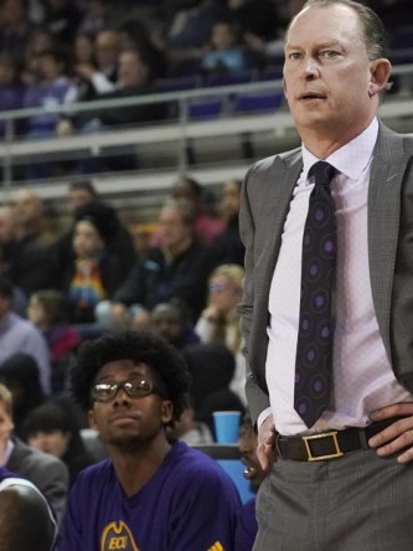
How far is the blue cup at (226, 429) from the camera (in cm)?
1301.6
